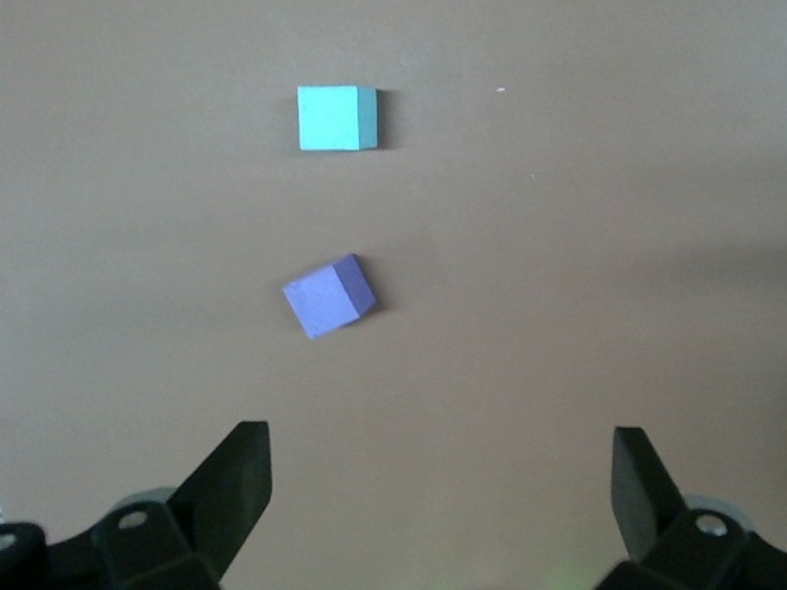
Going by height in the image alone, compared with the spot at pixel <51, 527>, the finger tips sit higher.
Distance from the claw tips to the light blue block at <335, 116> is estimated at 0.43 m.
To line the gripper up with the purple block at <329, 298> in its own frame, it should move 0.14 m to the left and 0.04 m down.
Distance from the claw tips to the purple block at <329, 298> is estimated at 0.44 m.
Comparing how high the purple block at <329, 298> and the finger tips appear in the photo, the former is higher.
